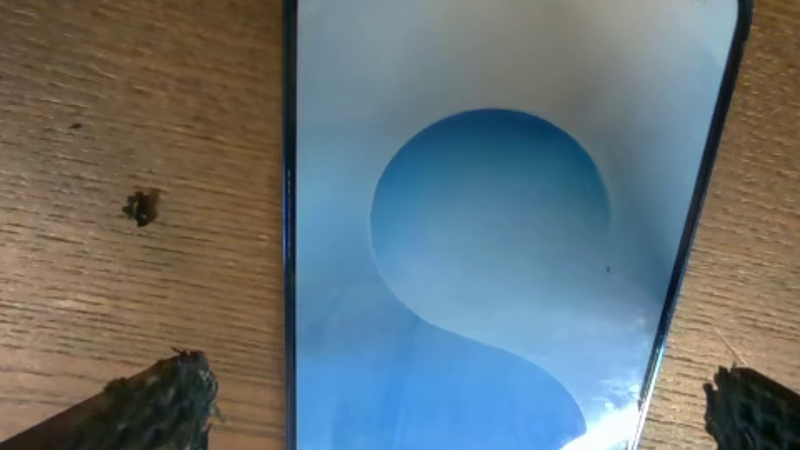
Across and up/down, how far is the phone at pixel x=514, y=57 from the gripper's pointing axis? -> Right: 0.3 in, up: 2.1 in.
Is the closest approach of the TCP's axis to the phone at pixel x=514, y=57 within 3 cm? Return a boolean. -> false
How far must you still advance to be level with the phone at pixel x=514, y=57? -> Approximately 0.9 in.
